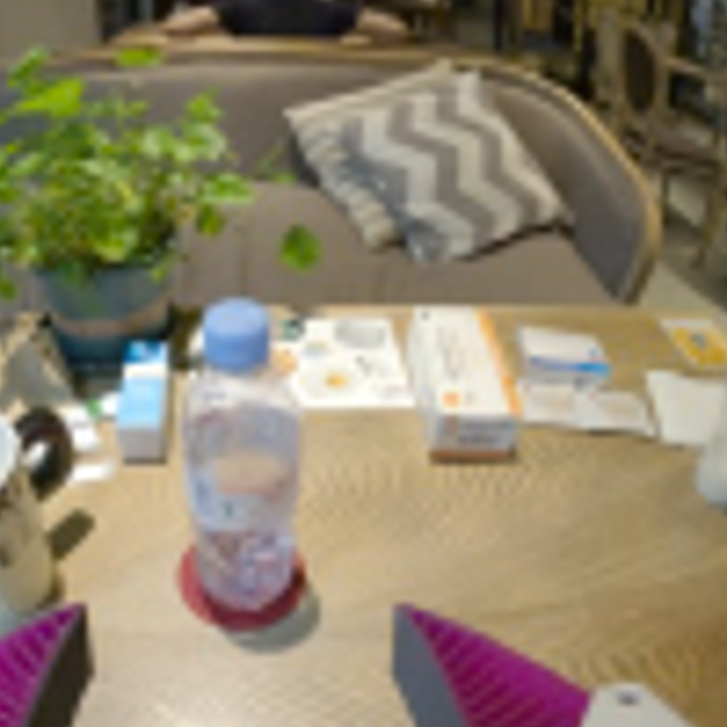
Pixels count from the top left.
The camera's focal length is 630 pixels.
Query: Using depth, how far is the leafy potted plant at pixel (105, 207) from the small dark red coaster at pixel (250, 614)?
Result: 0.34 metres
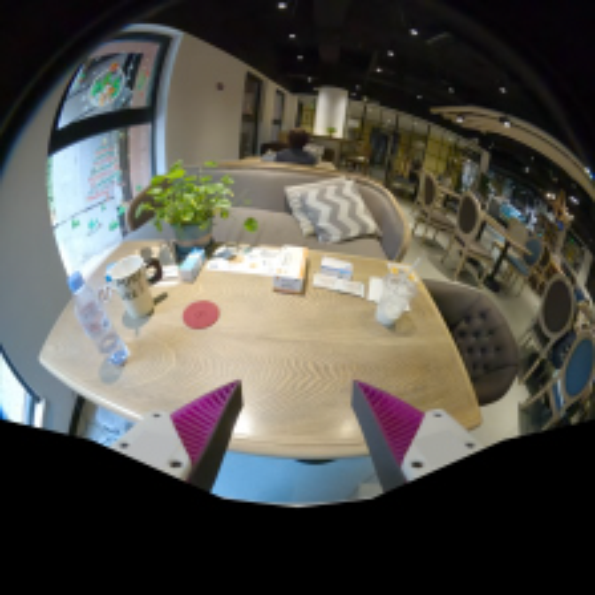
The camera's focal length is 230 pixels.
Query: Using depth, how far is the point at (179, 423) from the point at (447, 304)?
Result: 1.05 metres
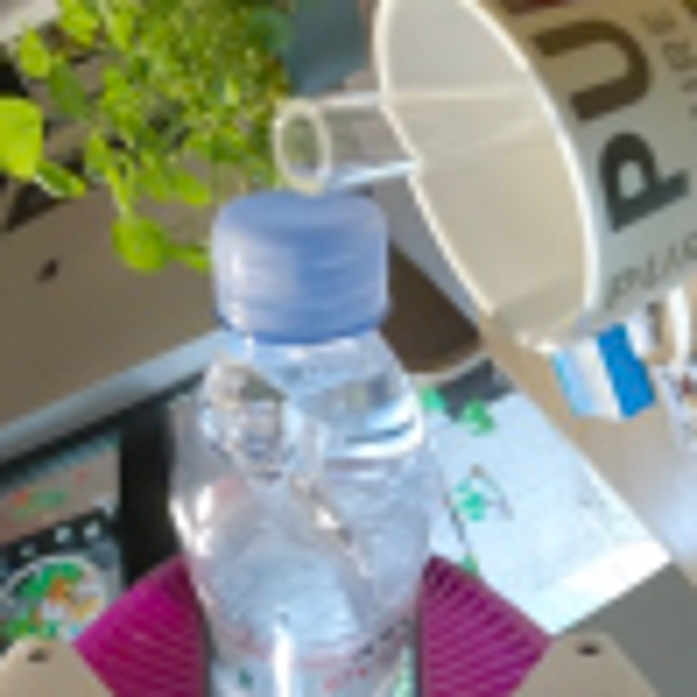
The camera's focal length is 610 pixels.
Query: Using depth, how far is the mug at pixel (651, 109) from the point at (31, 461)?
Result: 1.95 metres
